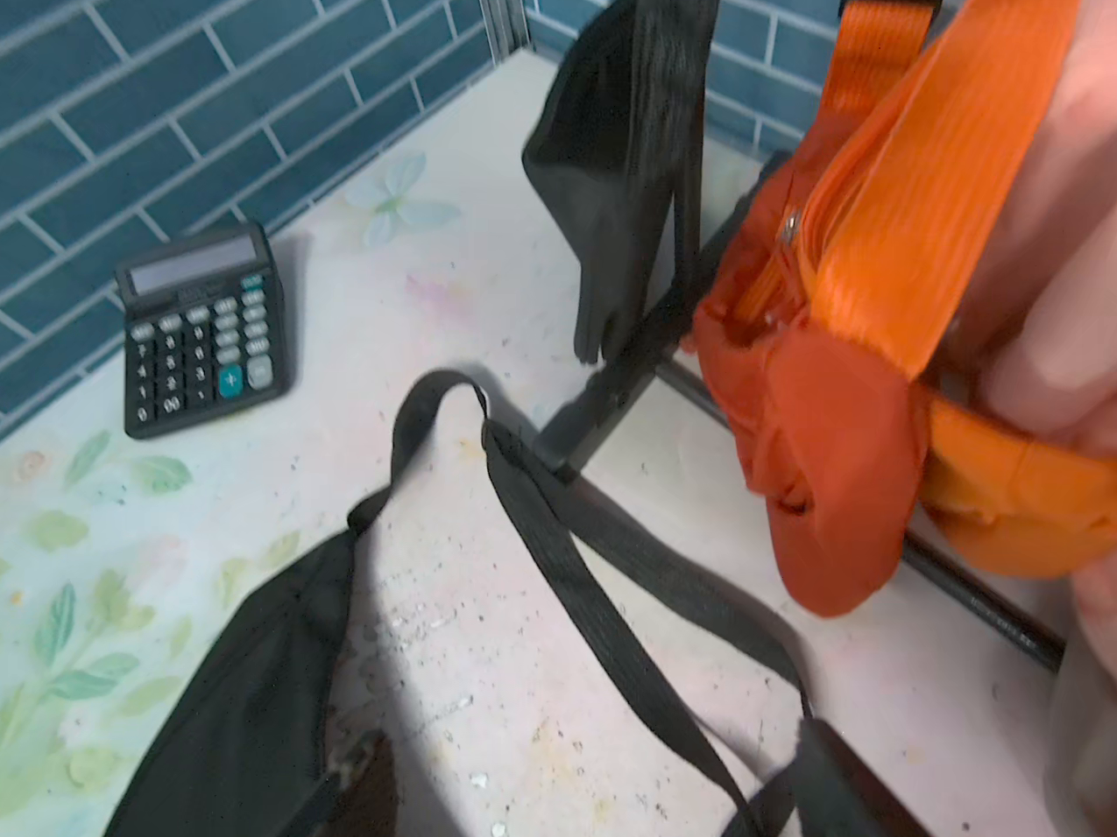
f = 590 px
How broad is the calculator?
I'd say 11.9 centimetres.

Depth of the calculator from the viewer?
About 46.0 centimetres from the camera.

